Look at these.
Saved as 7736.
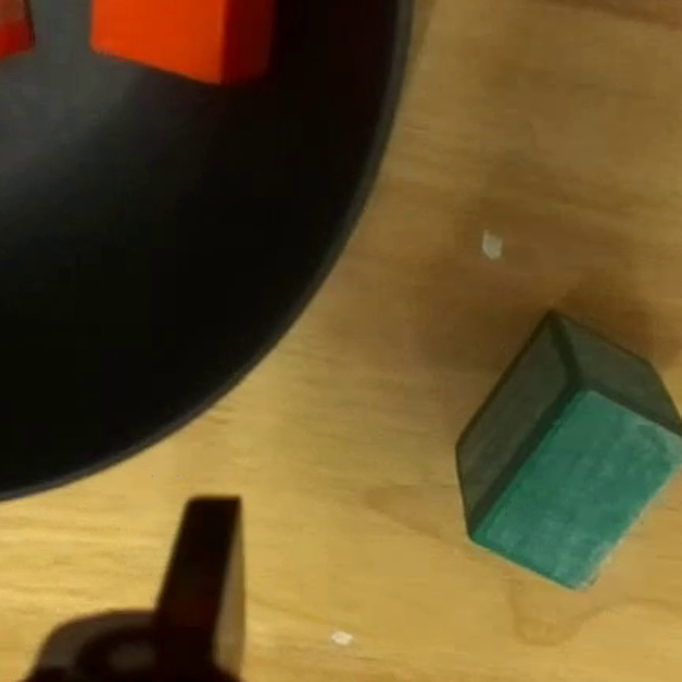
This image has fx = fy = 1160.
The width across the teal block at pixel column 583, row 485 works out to 4.1 centimetres.
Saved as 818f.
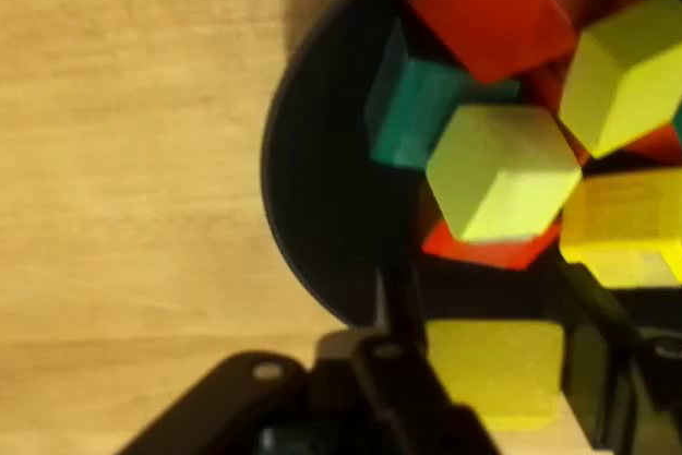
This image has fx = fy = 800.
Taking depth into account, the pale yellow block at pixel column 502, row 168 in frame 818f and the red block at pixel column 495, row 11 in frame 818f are 4.3 centimetres apart.
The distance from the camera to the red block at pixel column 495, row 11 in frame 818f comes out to 20.9 centimetres.
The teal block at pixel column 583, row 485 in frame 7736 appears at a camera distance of 22.2 centimetres.
